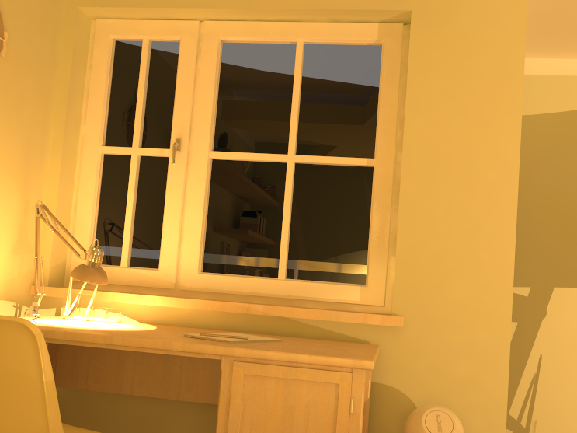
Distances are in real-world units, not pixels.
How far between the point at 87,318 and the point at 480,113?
179 centimetres

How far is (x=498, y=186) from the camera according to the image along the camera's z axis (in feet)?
9.01

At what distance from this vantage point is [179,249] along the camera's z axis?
10.1 ft

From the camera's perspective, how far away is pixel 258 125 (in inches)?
122

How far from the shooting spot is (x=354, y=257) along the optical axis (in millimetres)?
2954

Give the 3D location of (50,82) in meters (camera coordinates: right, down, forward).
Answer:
(-1.04, -0.59, 3.03)

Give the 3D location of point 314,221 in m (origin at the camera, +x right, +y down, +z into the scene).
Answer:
(0.11, 0.02, 3.00)

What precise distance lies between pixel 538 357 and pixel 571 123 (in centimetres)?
138

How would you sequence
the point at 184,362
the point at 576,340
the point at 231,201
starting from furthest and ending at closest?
the point at 576,340, the point at 231,201, the point at 184,362

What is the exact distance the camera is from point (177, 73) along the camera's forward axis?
315cm

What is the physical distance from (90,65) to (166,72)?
1.23 ft

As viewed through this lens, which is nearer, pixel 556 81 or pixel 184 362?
pixel 184 362

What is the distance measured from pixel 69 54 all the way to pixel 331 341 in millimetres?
1726

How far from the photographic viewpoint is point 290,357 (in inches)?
82.4

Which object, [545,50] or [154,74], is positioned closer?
[154,74]

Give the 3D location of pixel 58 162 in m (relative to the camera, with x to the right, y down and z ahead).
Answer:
(-1.02, -0.24, 3.05)

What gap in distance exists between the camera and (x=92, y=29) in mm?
3261

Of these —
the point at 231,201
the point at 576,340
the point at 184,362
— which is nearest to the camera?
the point at 184,362

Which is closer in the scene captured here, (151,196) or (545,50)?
(151,196)

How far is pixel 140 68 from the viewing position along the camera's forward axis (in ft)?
10.5

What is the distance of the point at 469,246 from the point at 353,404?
958 millimetres

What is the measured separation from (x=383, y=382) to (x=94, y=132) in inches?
67.1

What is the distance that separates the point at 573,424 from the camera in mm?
3896
